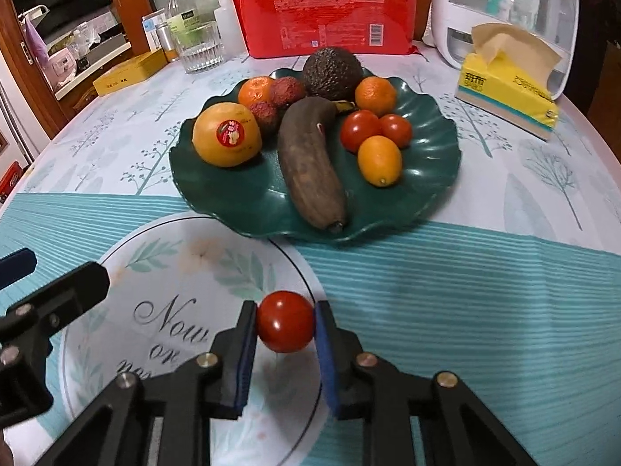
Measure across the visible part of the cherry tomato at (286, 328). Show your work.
Real size ≈ 2.8 cm
Opposite edges: (286, 290), (286, 354)
Size in pixels = 354 - 290 = 64 px
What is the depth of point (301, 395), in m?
0.118
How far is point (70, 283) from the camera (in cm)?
8.4
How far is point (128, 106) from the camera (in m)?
0.382
